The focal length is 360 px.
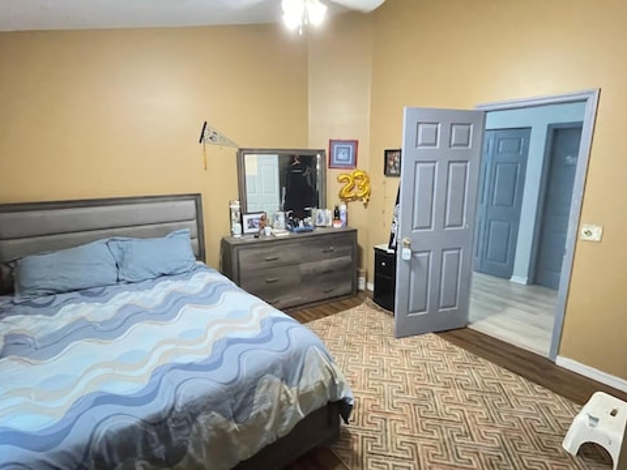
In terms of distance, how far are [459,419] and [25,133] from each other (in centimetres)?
373

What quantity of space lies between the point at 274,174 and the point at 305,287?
1.27 m

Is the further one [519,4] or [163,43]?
[163,43]

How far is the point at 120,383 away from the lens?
151 centimetres

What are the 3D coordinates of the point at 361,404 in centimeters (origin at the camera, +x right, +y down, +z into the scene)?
(31, 110, 232)

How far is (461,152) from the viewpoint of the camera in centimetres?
298

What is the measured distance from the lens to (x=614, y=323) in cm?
244

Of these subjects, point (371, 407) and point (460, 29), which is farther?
point (460, 29)

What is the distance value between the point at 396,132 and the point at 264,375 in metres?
2.90

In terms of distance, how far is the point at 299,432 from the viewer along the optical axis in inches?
71.1

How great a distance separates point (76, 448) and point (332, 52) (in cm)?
395

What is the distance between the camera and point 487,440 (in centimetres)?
200

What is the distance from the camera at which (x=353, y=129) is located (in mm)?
4037

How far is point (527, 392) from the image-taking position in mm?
2414

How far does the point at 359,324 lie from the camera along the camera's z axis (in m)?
3.42

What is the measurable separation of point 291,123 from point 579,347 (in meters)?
3.36

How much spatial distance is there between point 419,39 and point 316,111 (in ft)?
4.20

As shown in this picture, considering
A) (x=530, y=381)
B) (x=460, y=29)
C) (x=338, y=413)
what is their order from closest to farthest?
(x=338, y=413), (x=530, y=381), (x=460, y=29)

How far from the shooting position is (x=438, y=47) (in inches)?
128

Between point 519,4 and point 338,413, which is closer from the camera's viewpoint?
point 338,413

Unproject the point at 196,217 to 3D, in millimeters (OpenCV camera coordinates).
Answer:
(-1133, -173, 3486)

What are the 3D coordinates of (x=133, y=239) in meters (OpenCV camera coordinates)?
(-1.51, 0.04, 3.02)

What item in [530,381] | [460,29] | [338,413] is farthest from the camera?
[460,29]
